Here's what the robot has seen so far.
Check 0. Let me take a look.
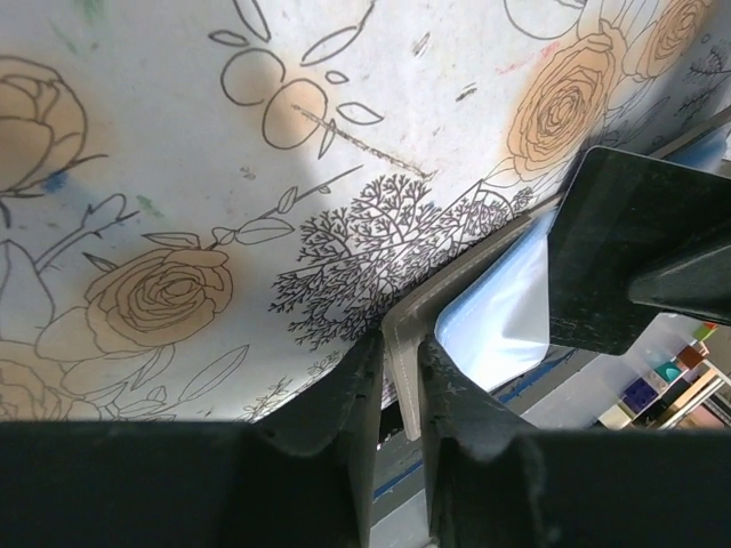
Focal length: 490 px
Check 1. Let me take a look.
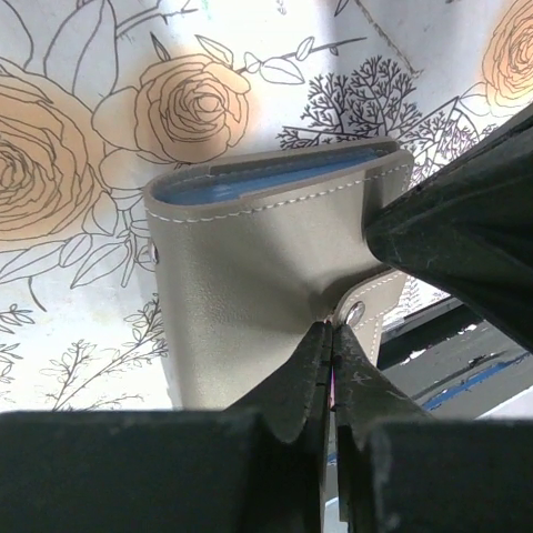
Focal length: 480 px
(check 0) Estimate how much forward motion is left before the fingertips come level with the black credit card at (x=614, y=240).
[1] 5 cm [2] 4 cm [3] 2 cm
[2]
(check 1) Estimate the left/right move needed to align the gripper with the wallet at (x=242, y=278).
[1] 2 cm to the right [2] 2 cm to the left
[2]
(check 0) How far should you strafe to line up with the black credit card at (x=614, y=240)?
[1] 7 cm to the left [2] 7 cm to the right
[2]
